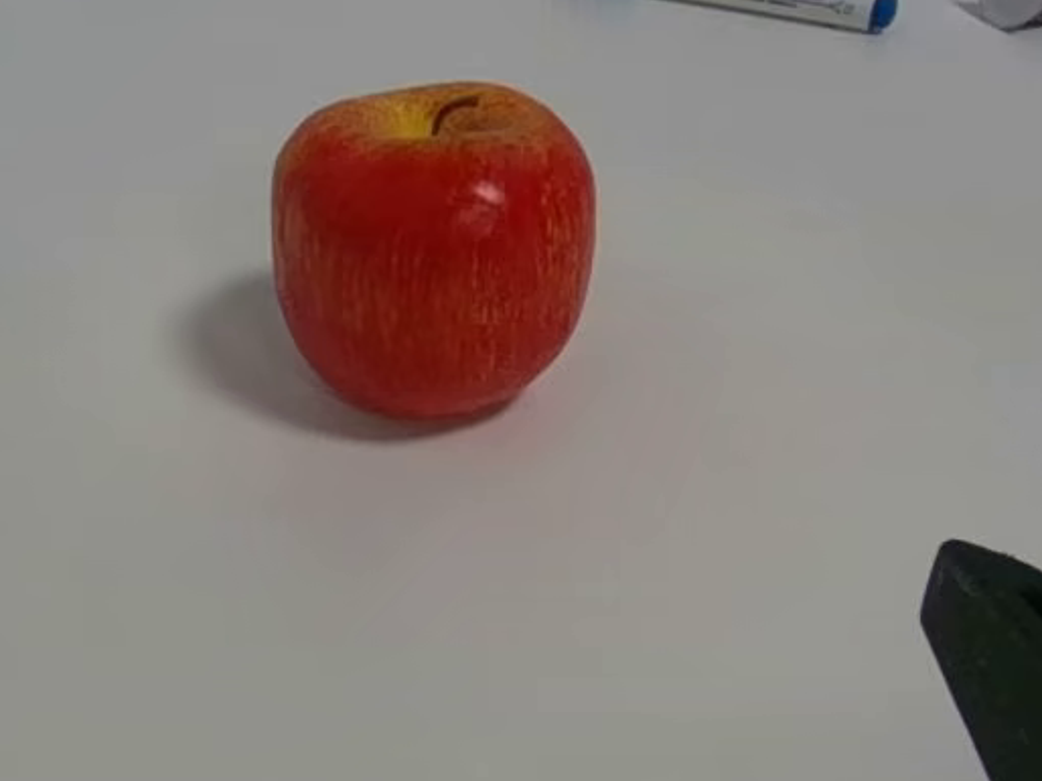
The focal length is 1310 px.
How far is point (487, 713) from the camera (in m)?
0.287
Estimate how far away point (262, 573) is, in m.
0.319
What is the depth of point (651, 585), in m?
0.311
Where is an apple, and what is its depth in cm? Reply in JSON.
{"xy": [428, 179], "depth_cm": 30.9}
